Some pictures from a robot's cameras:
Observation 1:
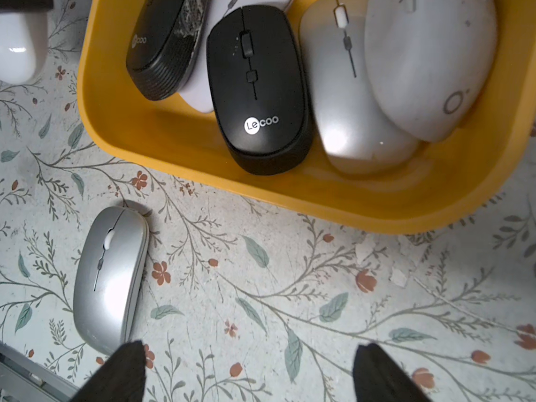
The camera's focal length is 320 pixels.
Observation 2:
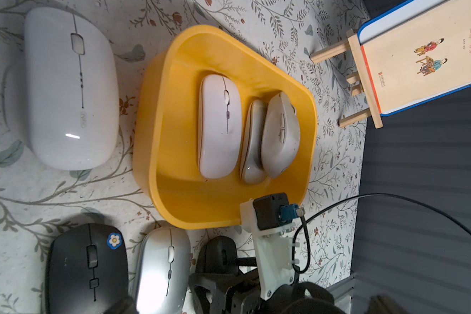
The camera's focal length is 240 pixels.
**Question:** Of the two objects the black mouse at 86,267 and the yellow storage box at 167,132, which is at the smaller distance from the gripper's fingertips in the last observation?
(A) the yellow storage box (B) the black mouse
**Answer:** B

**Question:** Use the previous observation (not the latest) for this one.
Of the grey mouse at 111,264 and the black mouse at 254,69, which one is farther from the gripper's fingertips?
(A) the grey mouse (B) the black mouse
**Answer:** A

